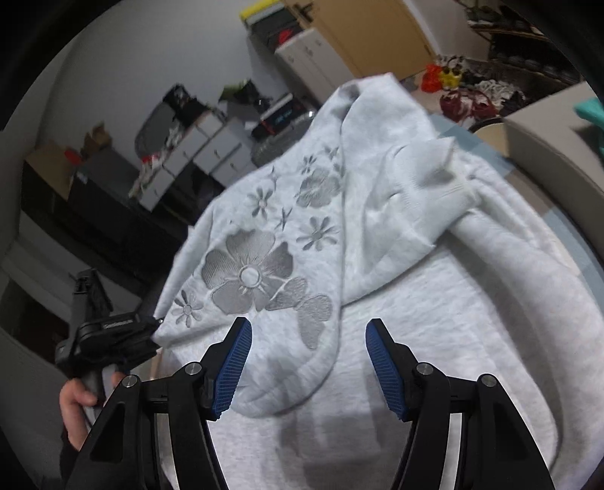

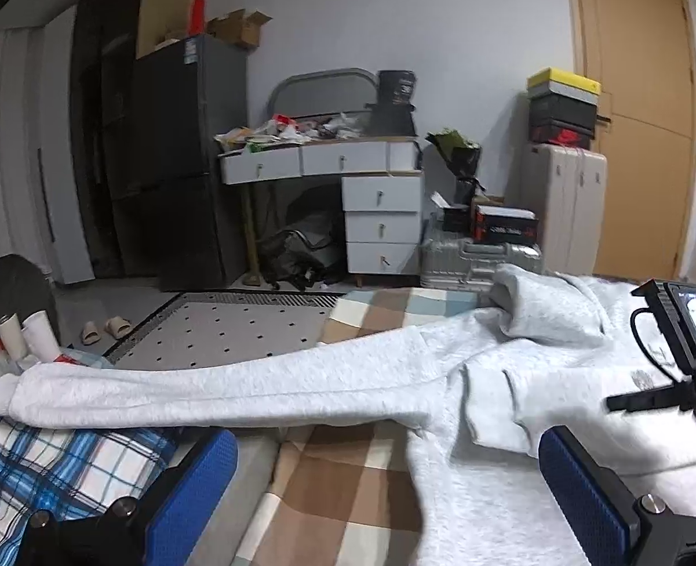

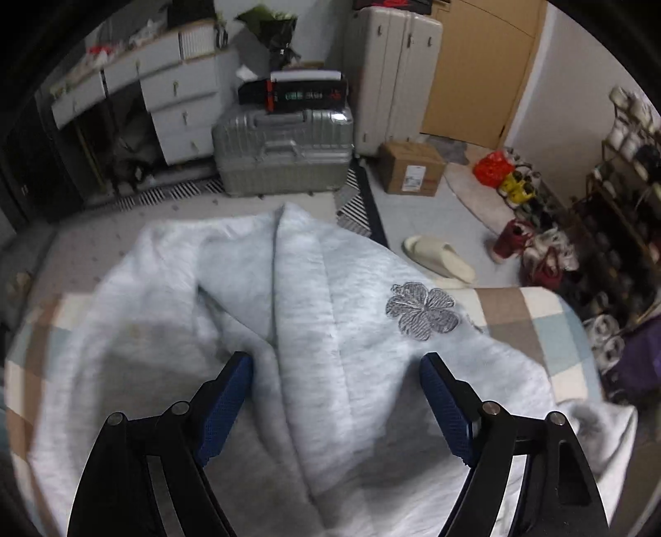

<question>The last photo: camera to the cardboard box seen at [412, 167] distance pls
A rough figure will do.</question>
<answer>814 millimetres</answer>
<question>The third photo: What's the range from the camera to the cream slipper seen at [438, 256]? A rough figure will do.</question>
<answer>688 millimetres</answer>
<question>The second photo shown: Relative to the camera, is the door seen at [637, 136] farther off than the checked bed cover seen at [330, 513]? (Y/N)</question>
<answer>Y</answer>
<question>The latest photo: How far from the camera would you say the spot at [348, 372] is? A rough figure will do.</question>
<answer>110 millimetres</answer>
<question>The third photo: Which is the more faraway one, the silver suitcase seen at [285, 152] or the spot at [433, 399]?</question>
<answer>the silver suitcase seen at [285, 152]</answer>
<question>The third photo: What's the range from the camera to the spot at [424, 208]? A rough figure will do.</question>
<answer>866 millimetres</answer>
